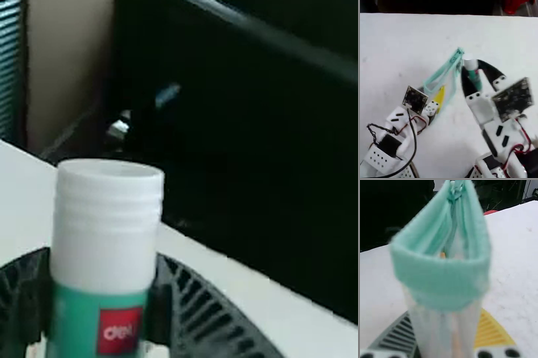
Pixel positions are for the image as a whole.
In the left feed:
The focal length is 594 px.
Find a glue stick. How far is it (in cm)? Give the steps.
Position in the image: (103, 239)
Opposite edges: (51, 323), (140, 330)
Size in pixels = sqrt((140 - 51)^2 + (330 - 323)^2) = 89 px
True size: about 1.9 cm
Depth = focal length * true size / size in pixels = 594 * 1.9 / 89 = 12.7 cm
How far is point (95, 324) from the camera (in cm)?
12.6
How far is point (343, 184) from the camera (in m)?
0.754
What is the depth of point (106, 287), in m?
0.126
